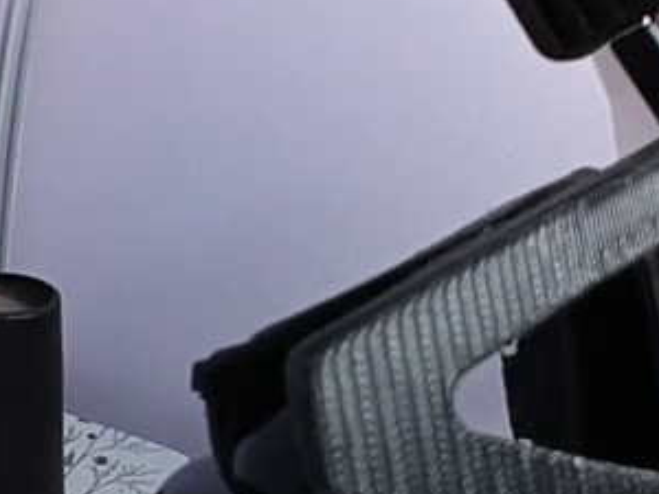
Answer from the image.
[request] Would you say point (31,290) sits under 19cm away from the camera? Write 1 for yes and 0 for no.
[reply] 0
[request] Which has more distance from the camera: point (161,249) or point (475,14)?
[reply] point (161,249)
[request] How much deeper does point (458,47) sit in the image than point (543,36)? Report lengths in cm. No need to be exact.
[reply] roughly 48cm
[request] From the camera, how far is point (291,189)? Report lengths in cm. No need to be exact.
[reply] roughly 66cm
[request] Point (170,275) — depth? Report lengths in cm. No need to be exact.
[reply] roughly 71cm
